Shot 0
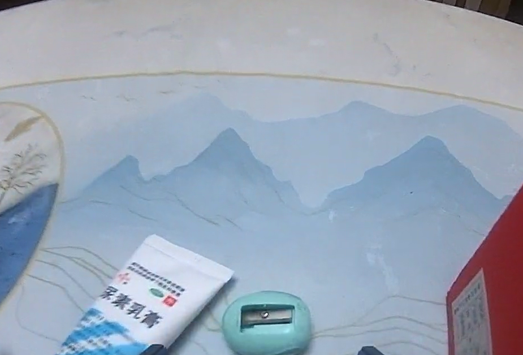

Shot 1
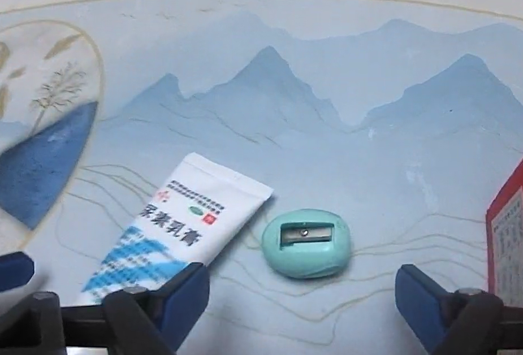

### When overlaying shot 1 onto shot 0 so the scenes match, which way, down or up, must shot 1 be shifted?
down

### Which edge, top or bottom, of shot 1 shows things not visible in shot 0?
bottom

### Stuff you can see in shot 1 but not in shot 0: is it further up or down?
down

